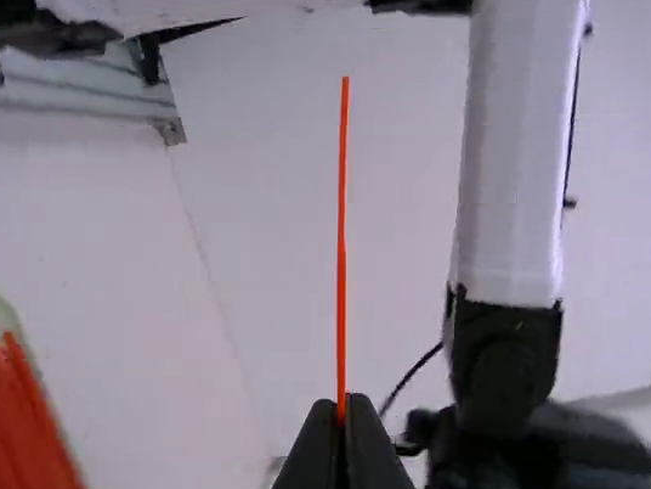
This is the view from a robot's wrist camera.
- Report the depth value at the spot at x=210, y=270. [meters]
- ~0.84 meters
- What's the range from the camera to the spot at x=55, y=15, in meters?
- ~0.28 meters
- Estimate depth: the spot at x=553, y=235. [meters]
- ~0.25 meters
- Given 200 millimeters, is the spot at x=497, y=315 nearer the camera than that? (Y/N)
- N
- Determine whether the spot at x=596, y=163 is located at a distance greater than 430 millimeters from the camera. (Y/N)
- Y
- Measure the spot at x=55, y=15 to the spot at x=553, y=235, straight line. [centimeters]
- ~31 centimeters
